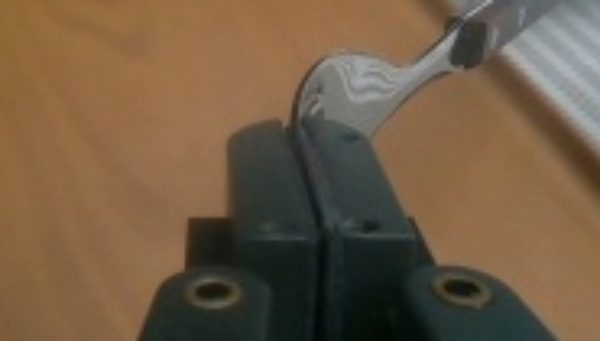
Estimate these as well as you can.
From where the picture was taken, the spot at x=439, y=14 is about 30 cm away.
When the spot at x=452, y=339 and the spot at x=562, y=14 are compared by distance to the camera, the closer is the spot at x=452, y=339.
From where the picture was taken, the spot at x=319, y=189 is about 9 cm away.
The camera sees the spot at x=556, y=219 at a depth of 25 cm.
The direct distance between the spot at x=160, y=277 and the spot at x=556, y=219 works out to 13 cm.
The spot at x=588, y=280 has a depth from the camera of 23 cm.
